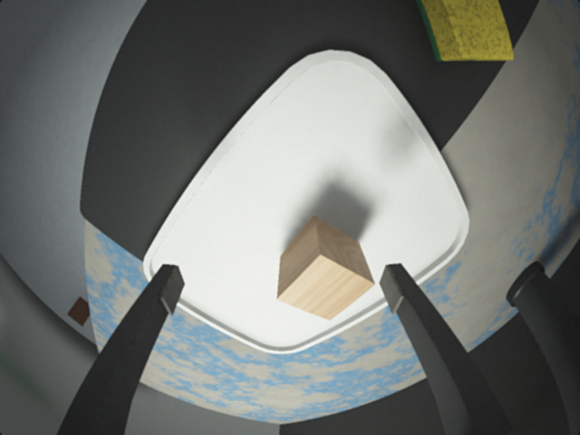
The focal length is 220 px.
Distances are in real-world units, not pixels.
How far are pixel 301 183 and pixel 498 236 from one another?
0.24 meters

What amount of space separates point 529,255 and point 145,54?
501 millimetres

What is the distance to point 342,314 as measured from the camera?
0.728 feet

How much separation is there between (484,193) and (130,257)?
0.36 metres

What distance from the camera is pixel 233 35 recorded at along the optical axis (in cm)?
10.6

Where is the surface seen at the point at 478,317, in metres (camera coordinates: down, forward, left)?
(0.169, 0.258, -0.318)

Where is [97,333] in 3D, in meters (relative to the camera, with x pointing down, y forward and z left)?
(0.262, 0.323, 0.433)

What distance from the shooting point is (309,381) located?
337mm

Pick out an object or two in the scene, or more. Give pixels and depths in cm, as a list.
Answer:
- tray (296,174): 14.9 cm
- cube (323,271): 12.9 cm

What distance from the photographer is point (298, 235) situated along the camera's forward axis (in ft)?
0.56

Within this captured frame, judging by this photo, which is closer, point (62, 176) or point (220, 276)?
point (220, 276)

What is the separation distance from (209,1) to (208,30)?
0.92 inches

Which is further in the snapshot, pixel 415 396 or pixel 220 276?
pixel 415 396

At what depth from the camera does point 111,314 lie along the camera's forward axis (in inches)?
10.44

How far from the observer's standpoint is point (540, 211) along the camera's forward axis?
6.27 inches

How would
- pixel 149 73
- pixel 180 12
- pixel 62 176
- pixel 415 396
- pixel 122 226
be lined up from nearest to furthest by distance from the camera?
pixel 180 12
pixel 149 73
pixel 122 226
pixel 415 396
pixel 62 176

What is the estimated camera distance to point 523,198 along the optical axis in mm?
153

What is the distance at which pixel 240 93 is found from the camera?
0.12m
